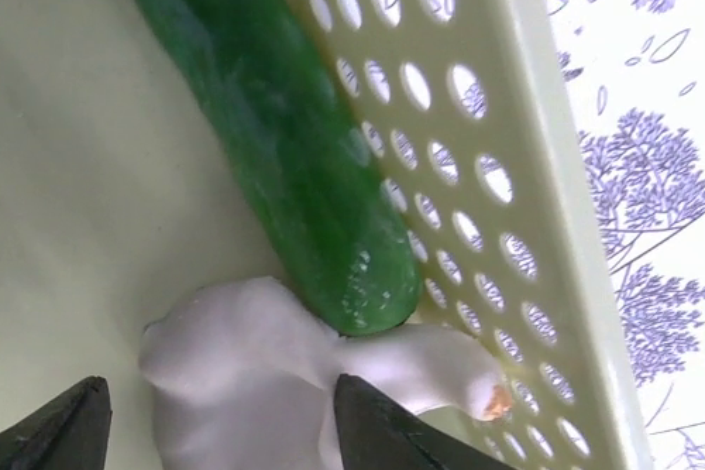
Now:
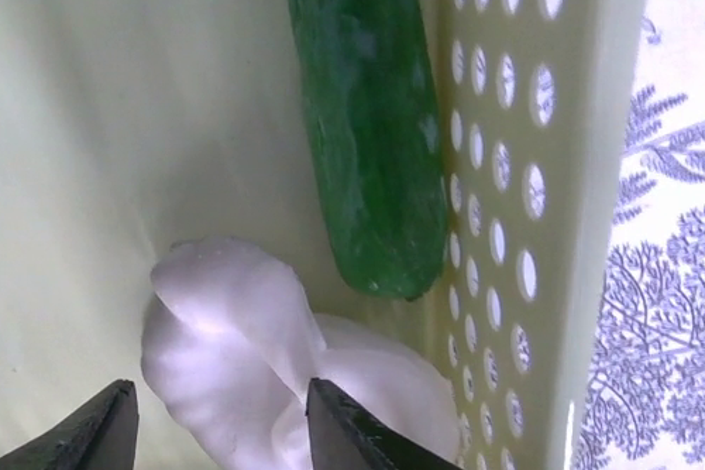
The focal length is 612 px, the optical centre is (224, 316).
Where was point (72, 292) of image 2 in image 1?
out of view
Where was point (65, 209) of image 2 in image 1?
out of view
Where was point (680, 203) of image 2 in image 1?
hidden
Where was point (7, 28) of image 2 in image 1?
out of view
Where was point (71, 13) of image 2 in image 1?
out of view
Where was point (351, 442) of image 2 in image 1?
on the gripper
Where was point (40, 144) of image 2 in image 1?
out of view
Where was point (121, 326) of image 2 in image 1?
out of view
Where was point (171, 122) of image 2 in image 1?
out of view
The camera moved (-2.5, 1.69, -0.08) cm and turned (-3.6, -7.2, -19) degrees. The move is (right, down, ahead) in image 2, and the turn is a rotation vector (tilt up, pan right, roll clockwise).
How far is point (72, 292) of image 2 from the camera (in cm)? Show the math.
Same point in image 1: out of view, so can't triangulate
Depth ≈ 19.6 cm
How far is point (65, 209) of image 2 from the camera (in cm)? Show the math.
Same point in image 1: out of view, so can't triangulate
Depth ≈ 18.3 cm
